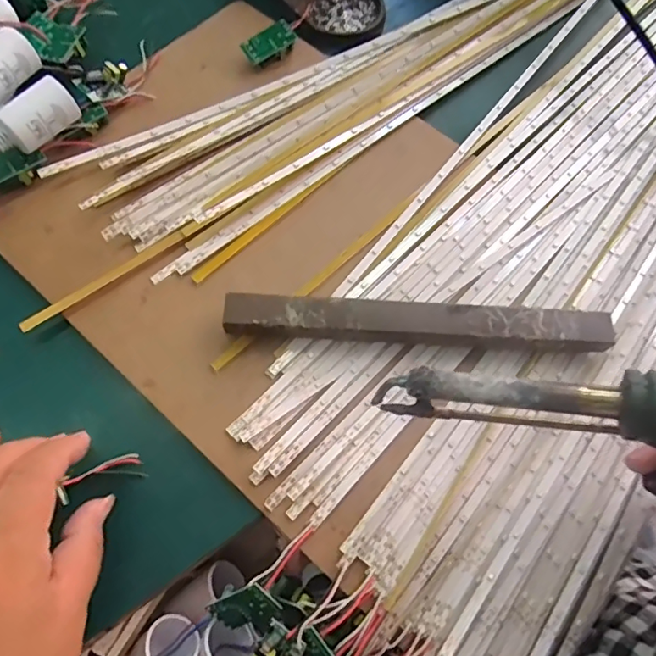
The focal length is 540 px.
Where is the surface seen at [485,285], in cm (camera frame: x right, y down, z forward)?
(9.7, -2.7, 33.3)

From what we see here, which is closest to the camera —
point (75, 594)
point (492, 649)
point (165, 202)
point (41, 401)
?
point (75, 594)

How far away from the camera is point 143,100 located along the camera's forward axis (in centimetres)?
37.6

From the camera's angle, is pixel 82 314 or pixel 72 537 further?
pixel 82 314

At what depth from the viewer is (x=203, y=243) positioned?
333 mm

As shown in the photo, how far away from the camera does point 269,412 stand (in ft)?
0.961

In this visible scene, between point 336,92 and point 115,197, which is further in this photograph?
point 336,92

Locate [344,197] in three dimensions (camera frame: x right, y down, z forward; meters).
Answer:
(0.011, -0.087, 0.357)

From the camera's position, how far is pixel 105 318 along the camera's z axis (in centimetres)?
31.4

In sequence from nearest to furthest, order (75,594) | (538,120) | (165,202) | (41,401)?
(75,594) < (41,401) < (165,202) < (538,120)

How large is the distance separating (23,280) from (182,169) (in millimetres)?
121

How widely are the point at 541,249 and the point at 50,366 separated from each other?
0.305 metres

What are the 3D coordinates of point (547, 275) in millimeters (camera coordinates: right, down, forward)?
(136, -32, 334)

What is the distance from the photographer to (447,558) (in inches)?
10.79

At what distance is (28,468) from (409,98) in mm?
328

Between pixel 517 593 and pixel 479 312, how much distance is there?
14.7cm

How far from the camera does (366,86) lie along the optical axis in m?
0.384

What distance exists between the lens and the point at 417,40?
403 mm

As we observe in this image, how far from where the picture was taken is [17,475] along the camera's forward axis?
221mm

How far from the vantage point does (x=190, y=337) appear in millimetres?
310

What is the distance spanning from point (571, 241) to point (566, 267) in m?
0.019

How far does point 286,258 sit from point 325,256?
0.079 feet

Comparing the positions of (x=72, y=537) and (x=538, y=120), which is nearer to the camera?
(x=72, y=537)
